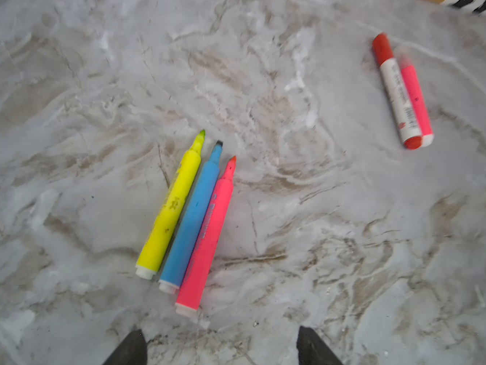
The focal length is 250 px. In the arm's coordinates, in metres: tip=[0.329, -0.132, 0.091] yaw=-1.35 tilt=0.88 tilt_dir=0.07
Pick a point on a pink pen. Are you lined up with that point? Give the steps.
Pink pen: at (190, 292)
Spot straight below the gripper: (201, 335)
Offset right in the image ~ -0.009 m
Offset up in the image ~ 0.025 m
Image right, in the arm's axes = (cos(yaw), sin(yaw)) = (cos(-1.35), sin(-1.35)) = (0.219, -0.976)
Image up, in the arm's axes = (-sin(yaw), cos(yaw)) = (0.976, 0.219)
Move = offset right * image right + offset up * image up = -0.009 * (0.219, -0.976) + 0.025 * (0.976, 0.219) = (0.022, 0.014) m
Goal = tip + move = (0.329, -0.132) + (0.022, 0.014) = (0.351, -0.118) m
Length of the move = sqrt(0.022**2 + 0.014**2) = 0.026 m
Lined up (within 0.02 m)? 0.026 >= 0.02, so no
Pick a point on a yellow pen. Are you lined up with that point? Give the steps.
Yellow pen: at (152, 254)
Spot straight below the gripper: (201, 335)
Offset right in the image ~ -0.037 m
Offset up in the image ~ 0.047 m
Image right, in the arm's axes = (cos(yaw), sin(yaw)) = (cos(-1.35), sin(-1.35)) = (0.219, -0.976)
Image up, in the arm's axes = (-sin(yaw), cos(yaw)) = (0.976, 0.219)
Move = offset right * image right + offset up * image up = -0.037 * (0.219, -0.976) + 0.047 * (0.976, 0.219) = (0.038, 0.046) m
Goal = tip + move = (0.329, -0.132) + (0.038, 0.046) = (0.367, -0.086) m
Length of the move = sqrt(0.038**2 + 0.046**2) = 0.060 m
Lined up (within 0.02 m)? 0.060 >= 0.02, so no
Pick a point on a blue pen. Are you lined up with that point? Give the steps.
Blue pen: at (188, 231)
Spot straight below the gripper: (201, 335)
Offset right in the image ~ -0.012 m
Offset up in the image ~ 0.063 m
Image right, in the arm's axes = (cos(yaw), sin(yaw)) = (cos(-1.35), sin(-1.35)) = (0.219, -0.976)
Image up, in the arm's axes = (-sin(yaw), cos(yaw)) = (0.976, 0.219)
Move = offset right * image right + offset up * image up = -0.012 * (0.219, -0.976) + 0.063 * (0.976, 0.219) = (0.059, 0.026) m
Goal = tip + move = (0.329, -0.132) + (0.059, 0.026) = (0.388, -0.106) m
Length of the move = sqrt(0.059**2 + 0.026**2) = 0.064 m
Lined up (within 0.02 m)? 0.064 >= 0.02, so no
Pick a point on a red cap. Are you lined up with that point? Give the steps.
Red cap: at (382, 46)
Spot straight below the gripper: (201, 335)
Offset right in the image ~ 0.205 m
Offset up in the image ~ 0.285 m
Image right, in the arm's axes = (cos(yaw), sin(yaw)) = (cos(-1.35), sin(-1.35)) = (0.219, -0.976)
Image up, in the arm's axes = (-sin(yaw), cos(yaw)) = (0.976, 0.219)
Move = offset right * image right + offset up * image up = 0.205 * (0.219, -0.976) + 0.285 * (0.976, 0.219) = (0.323, -0.138) m
Goal = tip + move = (0.329, -0.132) + (0.323, -0.138) = (0.652, -0.270) m
Length of the move = sqrt(0.323**2 + (-0.138)**2) = 0.351 m
Lined up (within 0.02 m)? 0.351 >= 0.02, so no
